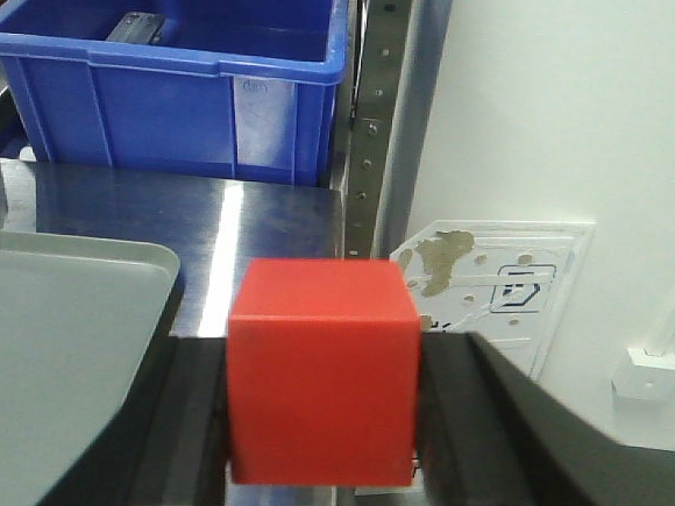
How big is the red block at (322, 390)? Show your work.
True size ≈ 4.2 cm
Opposite edges: (321, 485), (324, 260)
Apparent size = √((324 - 321)² + (485 - 260)²) = 225 px
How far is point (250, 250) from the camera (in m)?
0.52
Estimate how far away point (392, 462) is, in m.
0.10
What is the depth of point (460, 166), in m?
0.83
